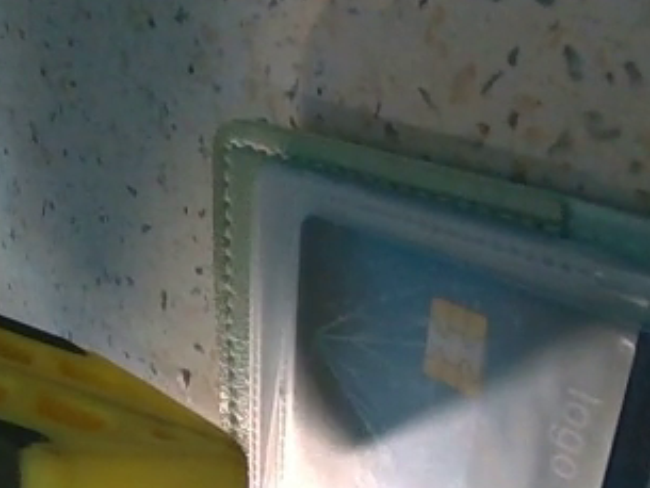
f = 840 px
At what distance from the camera does point <190, 252> appear? Use cm. Round it.
Answer:
15 centimeters
How far away does point <531, 207> sit from the point where this was shot? Use cm. Round it.
Answer:
10 centimeters
Guess how far point <52, 233> is from the lens. Use cm. Round it.
Answer:
19 centimeters
which is nearer, point <35, 203> or point <431, 414>
Answer:
point <431, 414>
Camera-to-point <461, 261> range? Use cm. Round it.
Answer:
10 centimeters
Say the depth of point <446, 408>. Use cm. Round it.
Answer:
10 centimeters
How far is point <52, 233> from point <431, 414>? Use cm. Round it.
Answer:
12 centimeters
